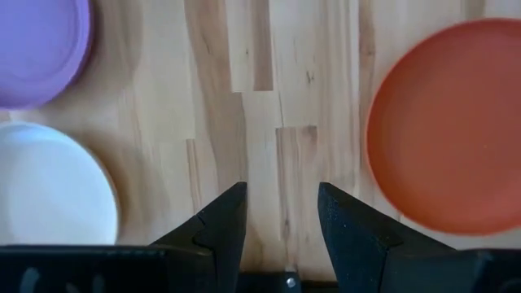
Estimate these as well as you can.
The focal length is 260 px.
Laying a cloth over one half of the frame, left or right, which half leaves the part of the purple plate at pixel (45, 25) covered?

left

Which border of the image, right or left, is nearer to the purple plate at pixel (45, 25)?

left

